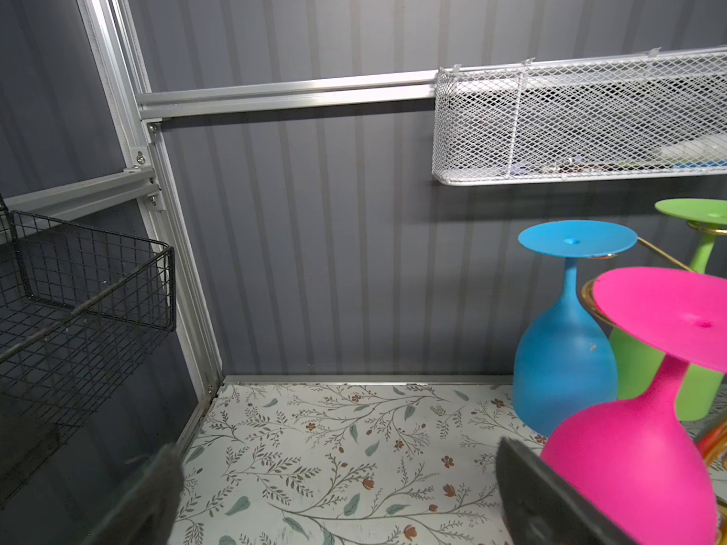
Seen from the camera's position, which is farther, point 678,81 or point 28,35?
point 678,81

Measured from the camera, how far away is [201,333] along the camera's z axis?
0.595 meters

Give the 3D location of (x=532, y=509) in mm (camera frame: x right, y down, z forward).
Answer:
(41, 54, 81)

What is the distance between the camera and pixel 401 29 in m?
0.426

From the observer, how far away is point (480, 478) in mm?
444

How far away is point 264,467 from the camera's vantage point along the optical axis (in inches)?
17.96

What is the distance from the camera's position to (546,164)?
399 mm

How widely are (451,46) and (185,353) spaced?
24.86 inches

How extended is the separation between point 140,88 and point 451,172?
0.446 meters

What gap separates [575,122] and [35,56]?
0.601 meters

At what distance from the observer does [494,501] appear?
16.44 inches

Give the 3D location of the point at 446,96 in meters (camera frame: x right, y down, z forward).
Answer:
(0.091, -0.186, 0.373)

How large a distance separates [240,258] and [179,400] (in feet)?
0.882

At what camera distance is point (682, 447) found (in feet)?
0.559

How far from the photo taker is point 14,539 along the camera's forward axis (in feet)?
0.930

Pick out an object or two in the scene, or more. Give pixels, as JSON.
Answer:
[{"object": "pink glass", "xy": [635, 466]}]

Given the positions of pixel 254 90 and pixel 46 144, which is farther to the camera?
pixel 254 90

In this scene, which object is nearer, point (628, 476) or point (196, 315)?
point (628, 476)
